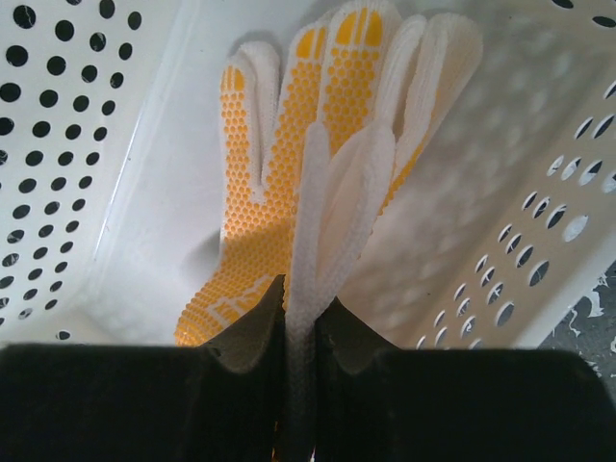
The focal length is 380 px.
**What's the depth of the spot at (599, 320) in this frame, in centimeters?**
16.2cm

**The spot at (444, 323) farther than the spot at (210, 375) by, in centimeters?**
14.3cm

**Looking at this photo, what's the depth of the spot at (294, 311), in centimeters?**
10.1cm

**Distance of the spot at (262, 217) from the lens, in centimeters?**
17.8cm

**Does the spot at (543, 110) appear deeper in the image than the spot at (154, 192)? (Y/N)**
N

